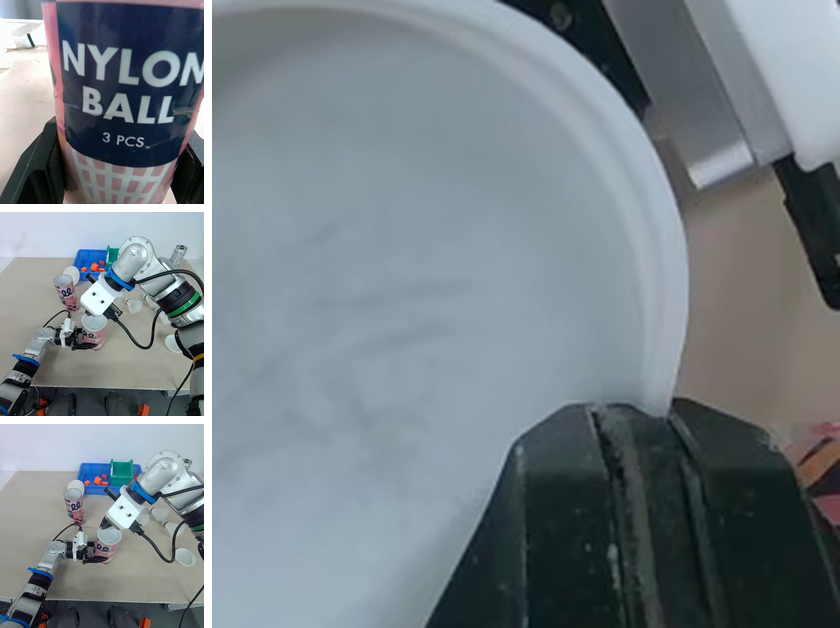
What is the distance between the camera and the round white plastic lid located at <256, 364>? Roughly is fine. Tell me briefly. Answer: Around 104 mm.
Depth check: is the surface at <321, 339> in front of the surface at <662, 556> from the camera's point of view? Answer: no
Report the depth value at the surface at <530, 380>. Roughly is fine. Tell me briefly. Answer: 106 mm from the camera.
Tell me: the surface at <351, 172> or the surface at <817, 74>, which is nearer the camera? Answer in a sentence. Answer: That's the surface at <351, 172>.
